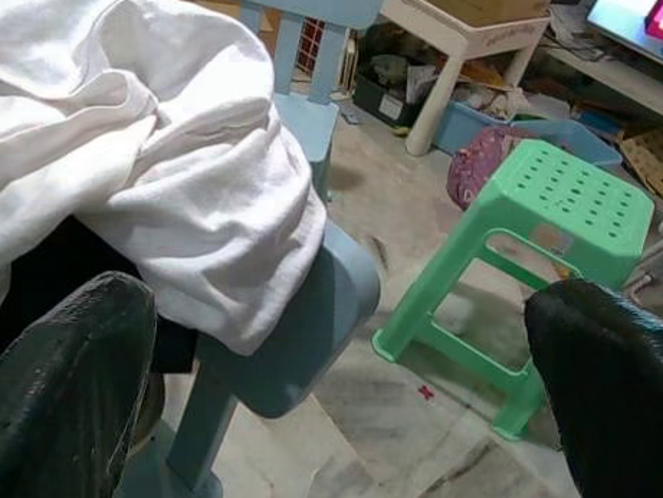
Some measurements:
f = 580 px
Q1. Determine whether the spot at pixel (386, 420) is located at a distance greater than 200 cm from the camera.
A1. no

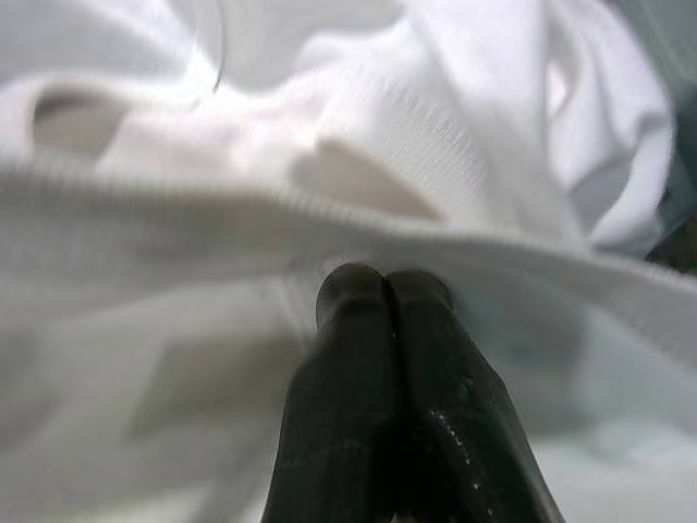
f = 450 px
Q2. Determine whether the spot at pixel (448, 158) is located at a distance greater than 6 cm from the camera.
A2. yes

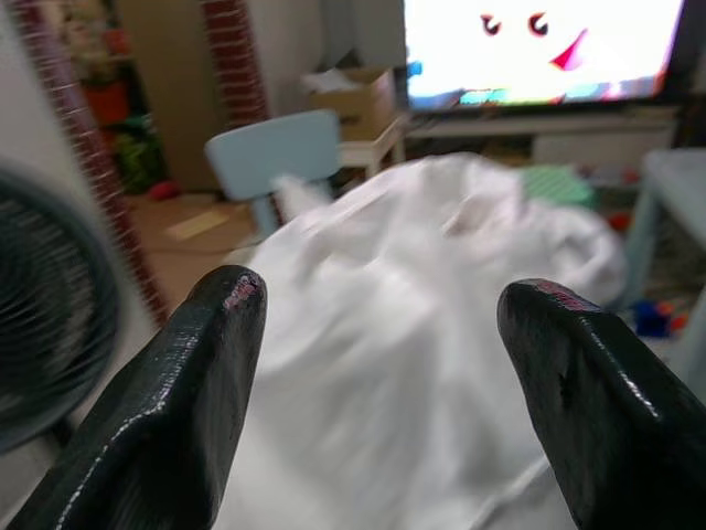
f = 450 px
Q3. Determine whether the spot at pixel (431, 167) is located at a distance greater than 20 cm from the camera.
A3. yes

